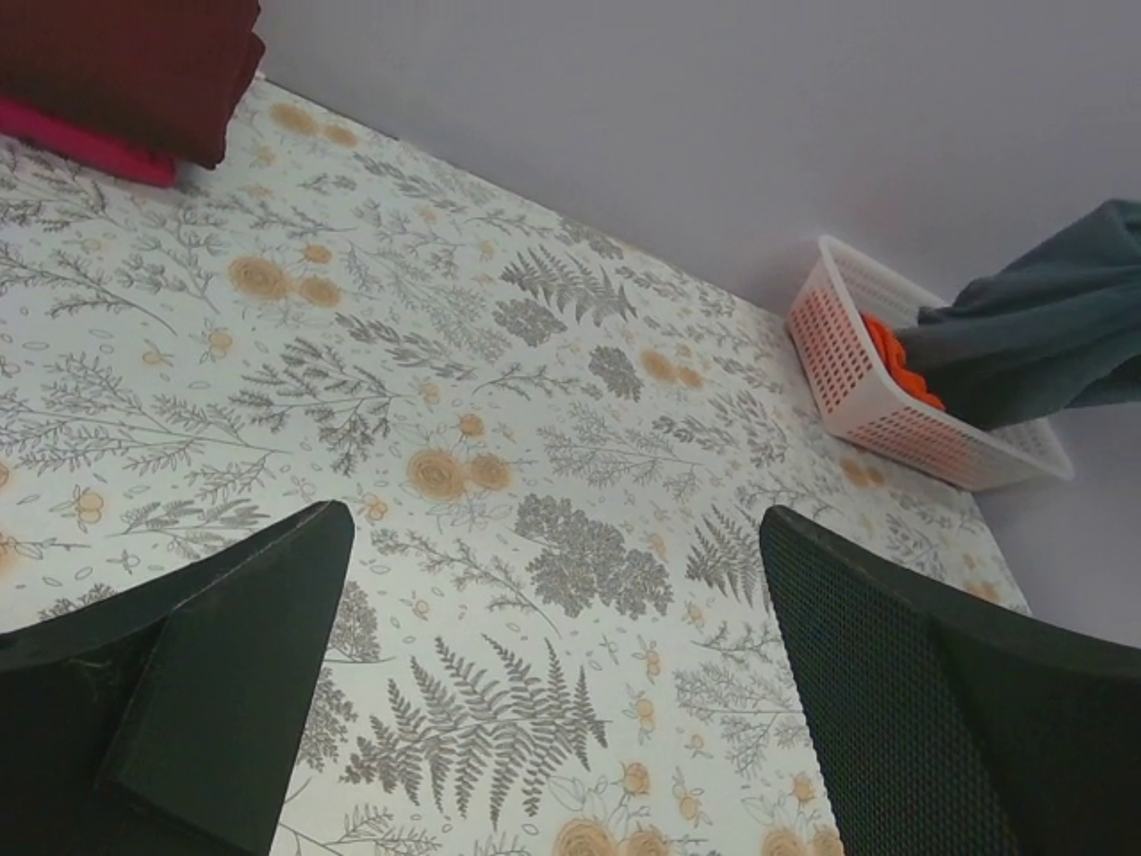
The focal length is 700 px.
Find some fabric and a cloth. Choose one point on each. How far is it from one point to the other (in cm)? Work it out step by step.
Fabric: at (155, 72), depth ≈ 44.5 cm
Cloth: at (1040, 339), depth ≈ 65.2 cm
Gap across the image ≈ 72.9 cm
Depth gap = 65.2 - 44.5 = 20.7 cm
Total distance = sqrt(gap across the image^2 + depth gap^2) = sqrt(72.9^2 + 20.7^2) = 75.8 cm
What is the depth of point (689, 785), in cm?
42.2
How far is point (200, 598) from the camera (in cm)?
9.1
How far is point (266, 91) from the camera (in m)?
0.593
